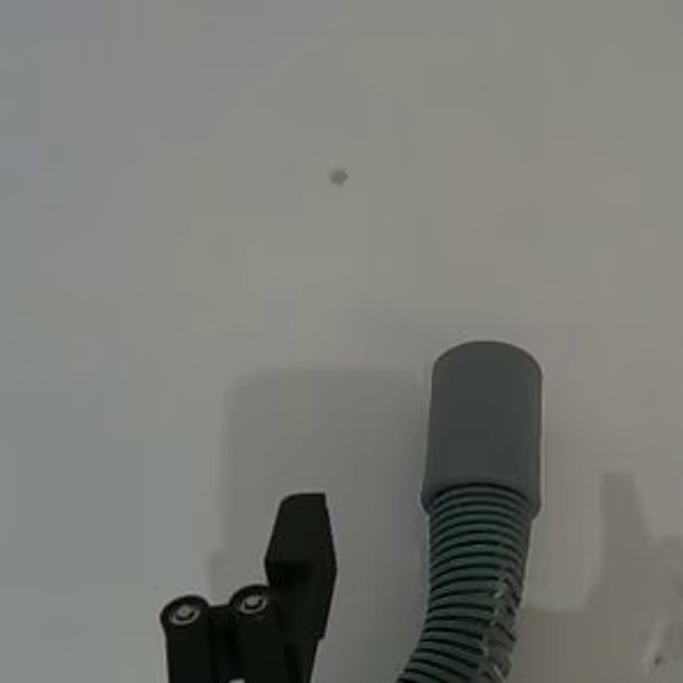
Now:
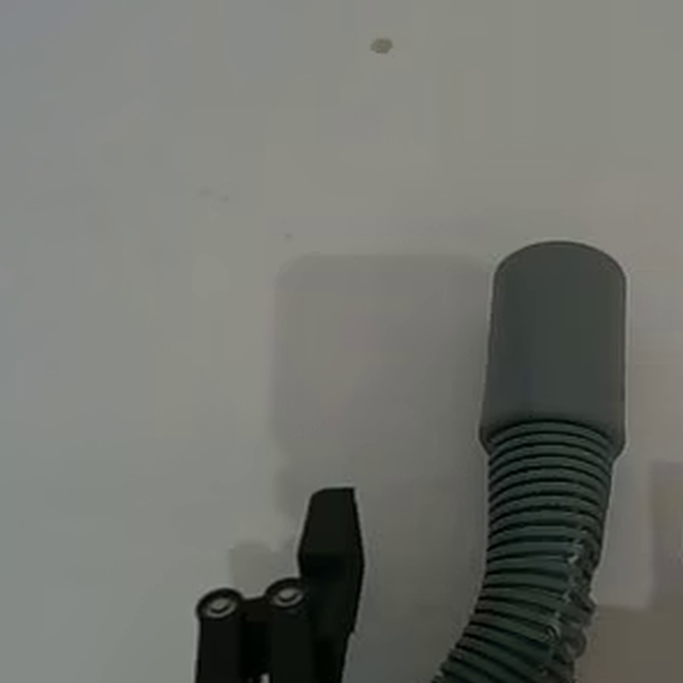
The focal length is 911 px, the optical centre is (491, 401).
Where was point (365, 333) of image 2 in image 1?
[320, 417]
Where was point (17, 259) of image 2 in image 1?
[21, 356]
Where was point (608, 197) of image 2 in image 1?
[520, 307]
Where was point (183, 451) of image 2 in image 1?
[165, 515]
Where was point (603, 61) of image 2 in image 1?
[516, 197]
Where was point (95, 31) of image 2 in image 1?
[90, 166]
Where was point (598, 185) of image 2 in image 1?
[512, 297]
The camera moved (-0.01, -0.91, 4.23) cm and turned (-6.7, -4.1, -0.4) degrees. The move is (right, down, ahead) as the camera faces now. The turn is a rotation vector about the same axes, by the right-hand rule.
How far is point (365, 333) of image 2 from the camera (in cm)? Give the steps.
Match in image 1: (320, 417)
Lens distortion: small
Corrected for the turn = (320, 417) rotated by (6.7, 4.1, 0.4) degrees = (386, 310)
Shift in y = 310 − 333 = -23 px
Pixels from centre = 310 − 401 = -91 px
Depth = (focal length × move down − pixels from centre × move ahead) ÷ shift = (911 × (-0.91) − (-91) × 4.23) ÷ (-23) = (-829.01 − (-384.93)) ÷ (-23) = -444.08 ÷ (-23) = 19.3 cm
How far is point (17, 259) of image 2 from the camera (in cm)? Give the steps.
Match in image 1: (21, 356)
Lens distortion: small
Corrected for the turn = (21, 356) rotated by (6.7, 4.1, 0.4) degrees = (96, 248)
Shift in x = 96 − 17 = 79 px
Pixels from centre = 96 − 491 = -395 px
Depth = (focal length × move right − pixels from centre × move ahead) ÷ shift = (911 × (-0.01) − (-395) × 4.23) ÷ 79 = (-9.11 − (-1670.85)) ÷ 79 = 1661.74 ÷ 79 = 21.0 cm
